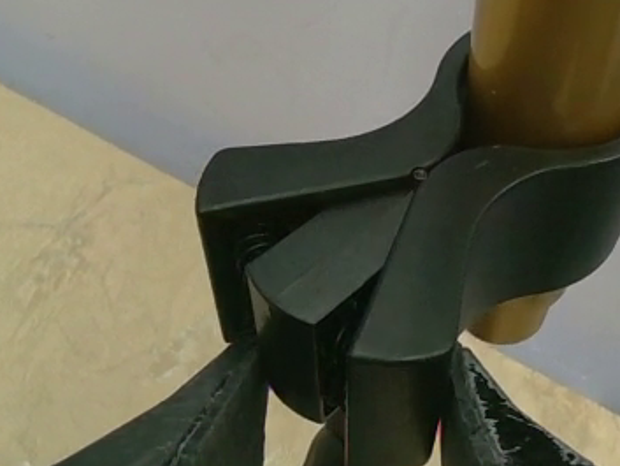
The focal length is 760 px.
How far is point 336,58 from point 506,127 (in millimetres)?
287

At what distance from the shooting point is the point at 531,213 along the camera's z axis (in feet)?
0.437

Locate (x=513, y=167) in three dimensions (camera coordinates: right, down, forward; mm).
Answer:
(36, -11, 128)

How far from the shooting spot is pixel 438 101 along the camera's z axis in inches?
5.50

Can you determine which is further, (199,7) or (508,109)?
(199,7)

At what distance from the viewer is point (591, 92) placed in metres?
0.123

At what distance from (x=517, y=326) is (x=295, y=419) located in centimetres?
24.4

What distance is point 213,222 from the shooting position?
133 mm

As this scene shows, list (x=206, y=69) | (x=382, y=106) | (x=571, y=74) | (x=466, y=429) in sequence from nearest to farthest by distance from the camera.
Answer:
(x=466, y=429) → (x=571, y=74) → (x=382, y=106) → (x=206, y=69)

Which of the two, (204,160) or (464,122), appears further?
(204,160)

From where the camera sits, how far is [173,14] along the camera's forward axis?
44.1 cm

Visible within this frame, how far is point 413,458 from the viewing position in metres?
0.127

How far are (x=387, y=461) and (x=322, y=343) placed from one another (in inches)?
1.01

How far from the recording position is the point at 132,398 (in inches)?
15.00

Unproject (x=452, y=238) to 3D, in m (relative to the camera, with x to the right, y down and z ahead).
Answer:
(0.023, 0.001, 0.122)

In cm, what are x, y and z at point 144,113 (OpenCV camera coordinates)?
(-10.3, -7.6, 49.4)

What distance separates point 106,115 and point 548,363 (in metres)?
0.326

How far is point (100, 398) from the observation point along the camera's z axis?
0.378m

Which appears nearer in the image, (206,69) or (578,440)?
(578,440)

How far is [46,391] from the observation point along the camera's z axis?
1.227ft

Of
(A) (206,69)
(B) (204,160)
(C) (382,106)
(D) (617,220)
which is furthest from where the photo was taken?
(B) (204,160)

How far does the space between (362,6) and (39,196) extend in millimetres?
211

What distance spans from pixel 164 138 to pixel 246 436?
394 millimetres
